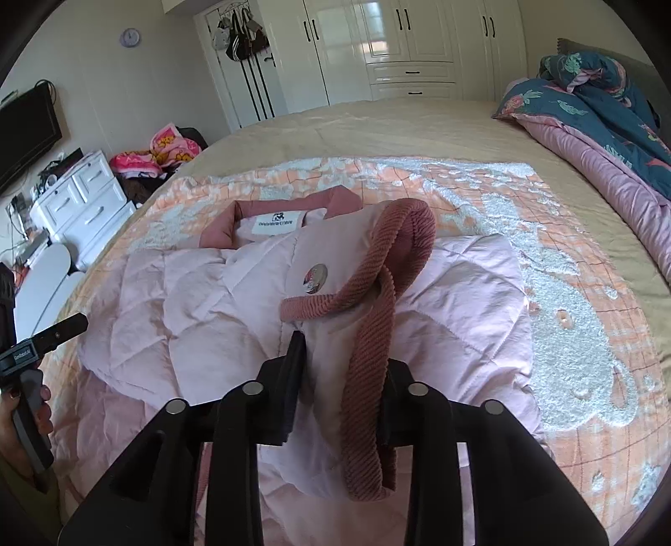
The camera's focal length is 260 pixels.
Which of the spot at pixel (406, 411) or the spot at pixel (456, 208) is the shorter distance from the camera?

The spot at pixel (406, 411)

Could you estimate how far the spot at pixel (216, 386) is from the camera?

14.1 centimetres

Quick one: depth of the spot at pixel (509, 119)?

70.4 centimetres

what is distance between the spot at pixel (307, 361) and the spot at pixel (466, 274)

14.5 centimetres

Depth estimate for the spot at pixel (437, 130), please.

65.5 centimetres

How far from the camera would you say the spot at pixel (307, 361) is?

10.3 centimetres

